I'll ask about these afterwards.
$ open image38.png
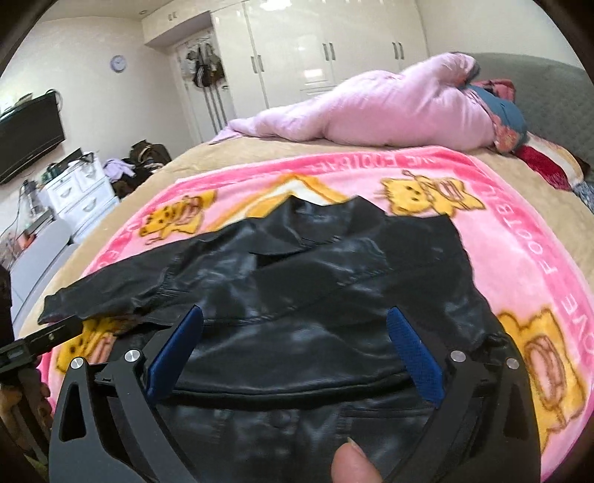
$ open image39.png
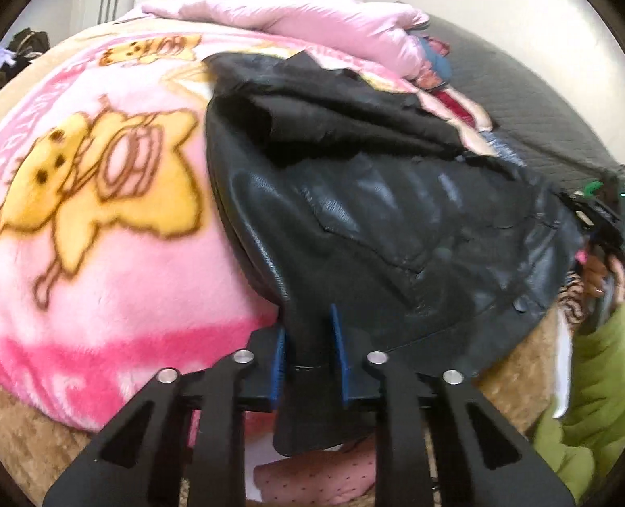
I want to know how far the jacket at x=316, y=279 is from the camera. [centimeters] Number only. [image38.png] 23.9
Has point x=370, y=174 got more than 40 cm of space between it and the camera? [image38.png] yes
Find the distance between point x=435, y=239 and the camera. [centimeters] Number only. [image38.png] 24.0
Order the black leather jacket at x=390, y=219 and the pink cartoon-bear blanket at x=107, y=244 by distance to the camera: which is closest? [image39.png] pink cartoon-bear blanket
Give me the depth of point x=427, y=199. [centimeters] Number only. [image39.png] 21.9
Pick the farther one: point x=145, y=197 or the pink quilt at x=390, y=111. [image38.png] point x=145, y=197
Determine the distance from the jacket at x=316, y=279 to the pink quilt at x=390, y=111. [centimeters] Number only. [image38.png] 66.2
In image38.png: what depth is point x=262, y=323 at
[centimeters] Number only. 22.7
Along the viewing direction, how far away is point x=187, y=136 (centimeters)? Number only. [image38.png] 296.0
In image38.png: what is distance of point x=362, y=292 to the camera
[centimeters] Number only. 20.9
